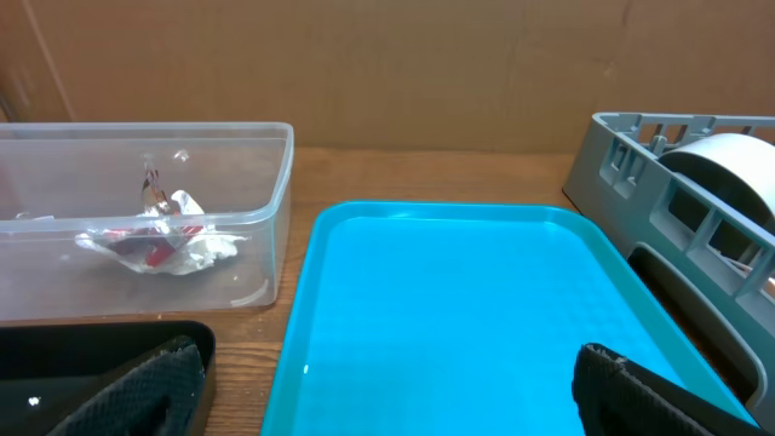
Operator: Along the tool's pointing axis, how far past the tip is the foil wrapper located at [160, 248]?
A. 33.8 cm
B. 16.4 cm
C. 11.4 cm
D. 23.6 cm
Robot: B.
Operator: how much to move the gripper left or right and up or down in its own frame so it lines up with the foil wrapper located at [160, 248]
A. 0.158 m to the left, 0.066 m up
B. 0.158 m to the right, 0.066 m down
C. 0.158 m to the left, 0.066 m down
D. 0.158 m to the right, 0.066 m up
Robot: C.
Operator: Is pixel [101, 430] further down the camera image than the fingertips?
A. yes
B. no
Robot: A.
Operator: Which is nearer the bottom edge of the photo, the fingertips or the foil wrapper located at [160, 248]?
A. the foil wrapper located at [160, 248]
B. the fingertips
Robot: B.
